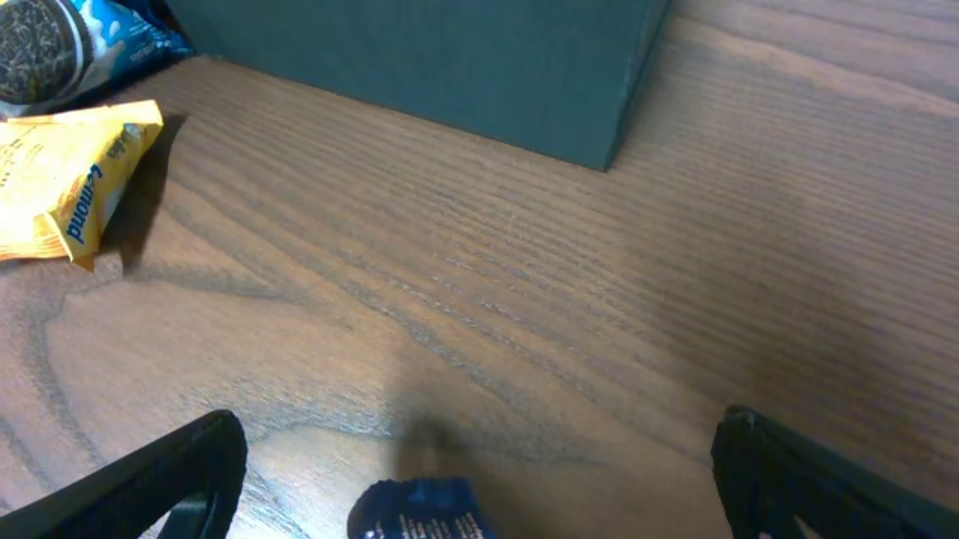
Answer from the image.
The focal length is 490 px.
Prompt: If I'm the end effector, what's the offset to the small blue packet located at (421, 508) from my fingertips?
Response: Move the gripper 1.3 cm left, 3.2 cm down and 1.1 cm forward.

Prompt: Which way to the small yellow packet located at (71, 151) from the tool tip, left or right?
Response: I'm going with left.

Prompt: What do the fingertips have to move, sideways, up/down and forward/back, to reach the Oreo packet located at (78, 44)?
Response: Estimate: 16.7 cm left, 7.3 cm up and 14.9 cm forward.

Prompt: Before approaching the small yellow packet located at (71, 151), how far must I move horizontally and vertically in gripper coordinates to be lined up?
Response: To center the small yellow packet located at (71, 151) on the tool axis, the gripper moves 14.8 cm left and 3.7 cm up.

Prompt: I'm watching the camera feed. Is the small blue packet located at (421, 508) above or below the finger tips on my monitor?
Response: The small blue packet located at (421, 508) appears below the finger tips in the camera image.

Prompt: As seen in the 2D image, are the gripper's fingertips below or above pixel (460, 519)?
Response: The gripper's fingertips appear above pixel (460, 519) in the 2D image.

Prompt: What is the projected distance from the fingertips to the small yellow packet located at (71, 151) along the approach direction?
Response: The small yellow packet located at (71, 151) is 10.5 cm ahead.

